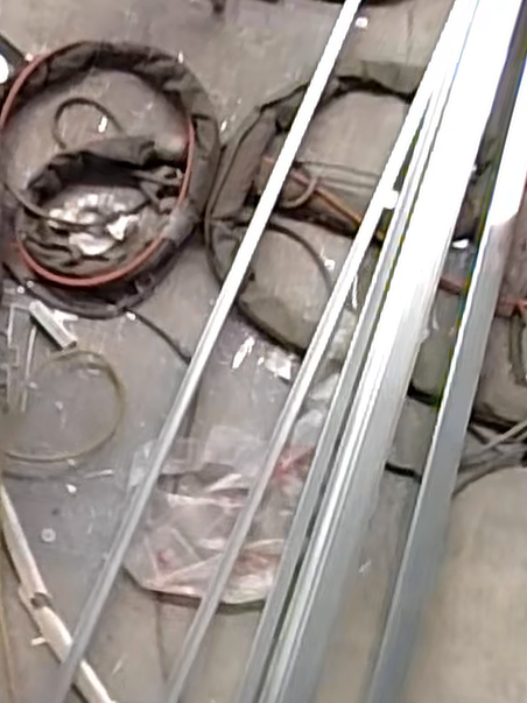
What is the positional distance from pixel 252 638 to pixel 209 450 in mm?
232

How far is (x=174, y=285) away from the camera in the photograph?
1208 millimetres

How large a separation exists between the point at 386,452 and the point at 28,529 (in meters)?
0.465

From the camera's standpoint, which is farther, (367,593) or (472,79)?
(472,79)

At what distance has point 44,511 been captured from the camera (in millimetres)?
1128

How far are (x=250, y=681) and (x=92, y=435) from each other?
1.174ft

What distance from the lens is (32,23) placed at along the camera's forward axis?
132.2 centimetres

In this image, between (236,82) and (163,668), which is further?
(236,82)

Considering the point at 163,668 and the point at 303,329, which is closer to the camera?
the point at 163,668

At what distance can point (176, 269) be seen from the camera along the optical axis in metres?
1.211

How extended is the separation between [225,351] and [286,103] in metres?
0.381

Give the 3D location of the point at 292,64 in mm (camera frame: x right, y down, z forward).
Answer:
(40, -420, 1303)

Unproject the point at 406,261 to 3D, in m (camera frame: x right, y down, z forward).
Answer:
(0.194, -0.125, 1.250)

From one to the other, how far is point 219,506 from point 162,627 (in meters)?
0.161

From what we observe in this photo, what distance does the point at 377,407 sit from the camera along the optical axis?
118.6 centimetres

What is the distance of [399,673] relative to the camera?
1.133 metres

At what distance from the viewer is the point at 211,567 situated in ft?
3.683

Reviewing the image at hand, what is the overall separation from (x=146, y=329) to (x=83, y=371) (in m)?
0.101

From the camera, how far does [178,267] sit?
3.977 ft

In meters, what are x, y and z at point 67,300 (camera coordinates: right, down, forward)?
(-0.268, -0.070, 1.203)

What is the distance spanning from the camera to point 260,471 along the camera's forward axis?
115.7 centimetres
